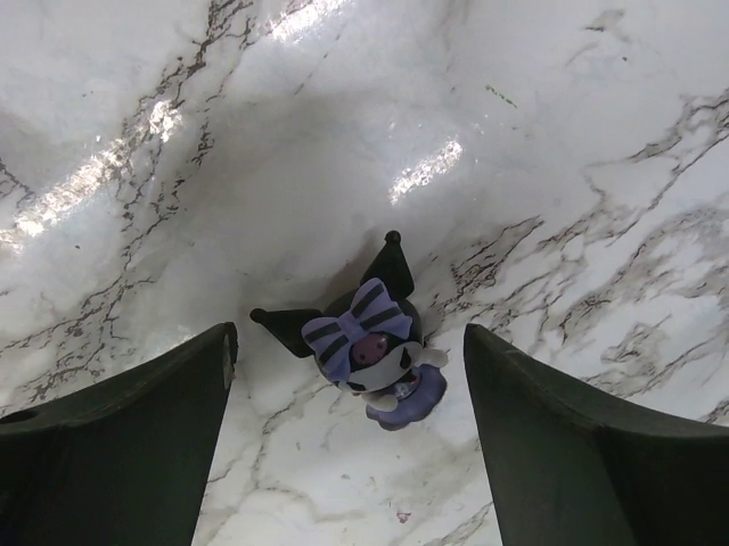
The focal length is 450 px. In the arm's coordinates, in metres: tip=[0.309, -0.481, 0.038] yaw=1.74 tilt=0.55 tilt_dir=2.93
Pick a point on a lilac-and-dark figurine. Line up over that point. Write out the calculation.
Lilac-and-dark figurine: at (366, 340)
Where the gripper would land: (348, 334)
Error right in the image: about 0.003 m
Error up in the image: about 0.005 m
Image right, in the arm's axes = (cos(yaw), sin(yaw)) = (cos(1.74), sin(1.74)) = (-0.168, 0.986)
Image up, in the arm's axes = (-sin(yaw), cos(yaw)) = (-0.986, -0.168)
Move = error right * image right + error up * image up = 0.003 * (-0.168, 0.986) + 0.005 * (-0.986, -0.168) = (-0.005, 0.002) m
New position = tip + move = (0.309, -0.481) + (-0.005, 0.002) = (0.304, -0.479) m
Distance to move = sqrt((-0.005)^2 + 0.002^2) = 0.005 m
Lined up already (within 0.02 m)? 0.005 < 0.02, so yes
